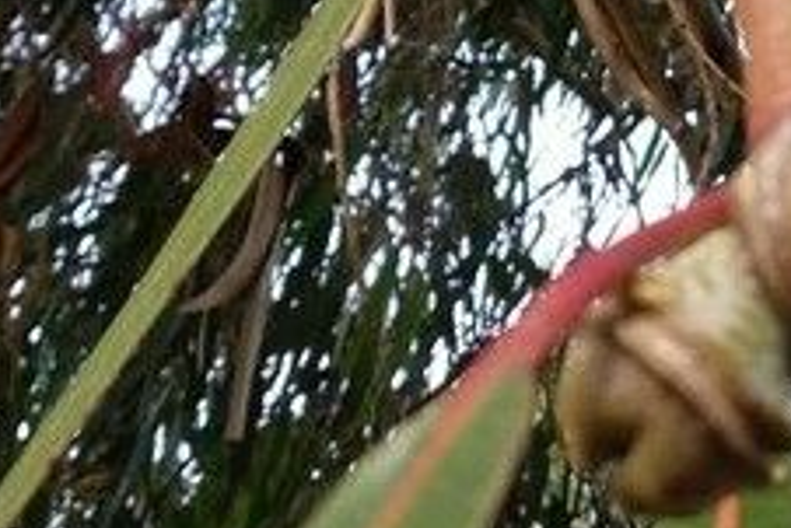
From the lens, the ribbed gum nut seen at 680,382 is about 8.8in away.
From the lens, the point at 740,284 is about 8.9in away.
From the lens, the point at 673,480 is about 8.9in away.
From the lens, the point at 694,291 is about 8.9in away.
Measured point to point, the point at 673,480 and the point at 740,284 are 0.5in apart.
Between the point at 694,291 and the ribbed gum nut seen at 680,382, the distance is 0.2in.
